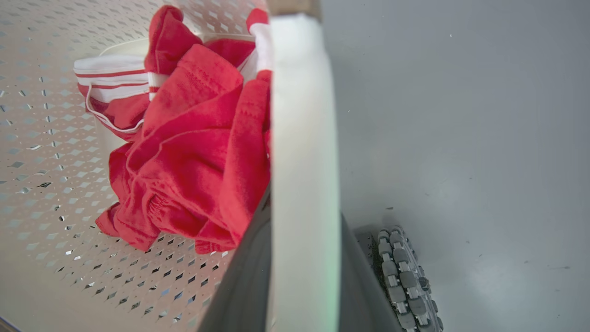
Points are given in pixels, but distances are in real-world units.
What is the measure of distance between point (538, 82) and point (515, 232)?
172 mm

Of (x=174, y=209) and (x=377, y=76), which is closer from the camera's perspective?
(x=174, y=209)

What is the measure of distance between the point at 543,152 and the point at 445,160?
0.099m

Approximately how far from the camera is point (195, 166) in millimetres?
153

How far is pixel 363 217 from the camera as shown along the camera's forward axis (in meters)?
0.307

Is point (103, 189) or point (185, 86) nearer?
point (185, 86)

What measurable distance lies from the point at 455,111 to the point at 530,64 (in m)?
0.082

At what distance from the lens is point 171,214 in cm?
17.5

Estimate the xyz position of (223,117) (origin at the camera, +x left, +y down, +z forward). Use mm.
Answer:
(46, -31, 151)

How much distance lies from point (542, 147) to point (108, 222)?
18.21 inches

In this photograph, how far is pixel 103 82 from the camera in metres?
0.249

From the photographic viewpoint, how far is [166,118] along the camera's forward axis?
0.154 m

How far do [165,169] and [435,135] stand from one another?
0.275 m

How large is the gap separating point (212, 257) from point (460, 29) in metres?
0.352

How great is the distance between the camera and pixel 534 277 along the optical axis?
0.268 metres

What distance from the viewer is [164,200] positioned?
175 millimetres

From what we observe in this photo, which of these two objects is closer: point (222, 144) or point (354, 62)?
point (222, 144)

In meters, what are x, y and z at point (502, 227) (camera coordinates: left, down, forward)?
(-0.252, 0.076, 0.264)

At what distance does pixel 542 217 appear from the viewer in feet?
0.819

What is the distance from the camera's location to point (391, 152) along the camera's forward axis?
27.8cm

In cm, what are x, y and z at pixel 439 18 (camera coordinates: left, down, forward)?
(-15.4, -15.2, 23.2)
